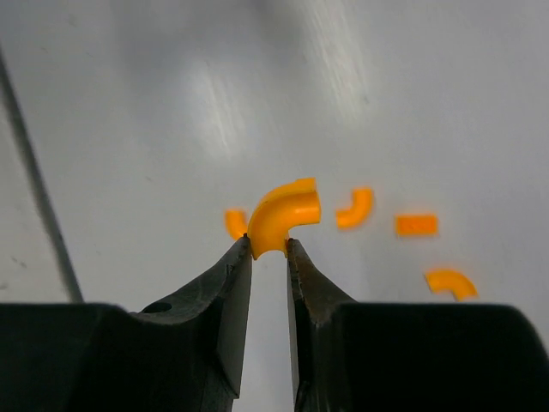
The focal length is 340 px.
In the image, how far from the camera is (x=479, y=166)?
0.270m

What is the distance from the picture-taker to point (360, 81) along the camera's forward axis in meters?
0.278

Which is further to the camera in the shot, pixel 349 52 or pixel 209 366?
pixel 349 52

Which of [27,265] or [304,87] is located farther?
[27,265]

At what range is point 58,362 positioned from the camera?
31 mm

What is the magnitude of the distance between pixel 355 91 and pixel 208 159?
0.463ft

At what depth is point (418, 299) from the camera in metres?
0.288

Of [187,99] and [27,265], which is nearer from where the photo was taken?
[187,99]

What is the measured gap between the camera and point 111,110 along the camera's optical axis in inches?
12.43

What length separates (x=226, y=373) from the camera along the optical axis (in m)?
0.075

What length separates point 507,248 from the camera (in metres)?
0.273

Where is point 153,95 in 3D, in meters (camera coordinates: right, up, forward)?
(-0.117, 0.100, 0.308)

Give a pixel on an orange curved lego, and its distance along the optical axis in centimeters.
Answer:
[287, 210], 13.6 centimeters

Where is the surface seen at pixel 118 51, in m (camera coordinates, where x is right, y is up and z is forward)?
(-0.151, 0.141, 0.309)

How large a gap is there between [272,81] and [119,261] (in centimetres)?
22.5

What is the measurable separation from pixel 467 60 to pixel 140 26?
282 mm

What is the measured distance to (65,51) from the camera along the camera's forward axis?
31.7 cm

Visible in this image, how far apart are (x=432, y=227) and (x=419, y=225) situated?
0.036 feet
